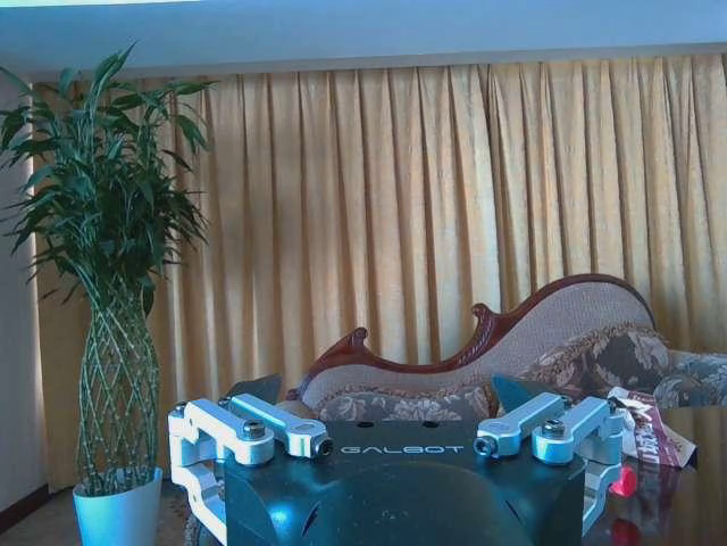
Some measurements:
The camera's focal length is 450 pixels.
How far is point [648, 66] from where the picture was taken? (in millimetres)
around 2689 mm
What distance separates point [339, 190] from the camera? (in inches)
around 102.1 in
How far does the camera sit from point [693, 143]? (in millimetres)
around 2686 mm
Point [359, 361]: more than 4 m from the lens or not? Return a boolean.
false
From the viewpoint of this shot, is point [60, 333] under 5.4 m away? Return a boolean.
true
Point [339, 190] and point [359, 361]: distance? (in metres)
around 1.065 m
